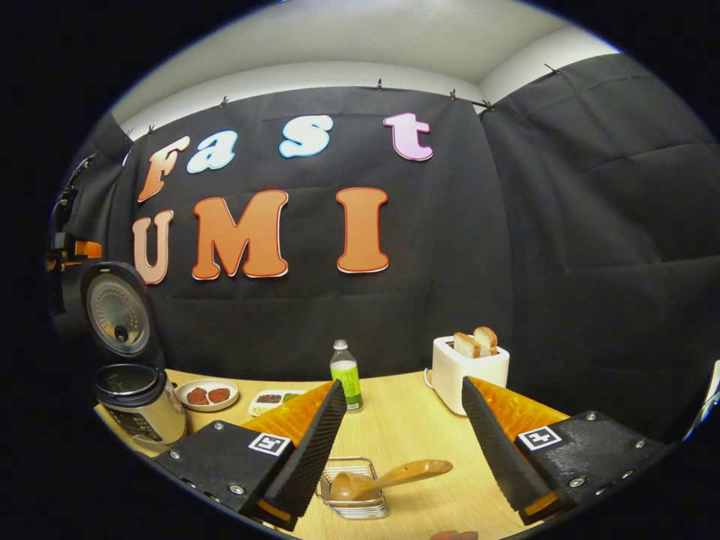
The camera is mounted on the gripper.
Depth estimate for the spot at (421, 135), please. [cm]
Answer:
Looks like 77.7 cm.
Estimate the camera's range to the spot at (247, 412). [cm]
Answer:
44.4 cm or so.
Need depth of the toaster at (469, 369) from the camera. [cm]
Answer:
It's 36.8 cm away.
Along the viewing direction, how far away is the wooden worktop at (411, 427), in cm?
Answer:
It's about 37.7 cm away.
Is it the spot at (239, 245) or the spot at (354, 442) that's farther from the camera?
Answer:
The more distant is the spot at (239, 245).
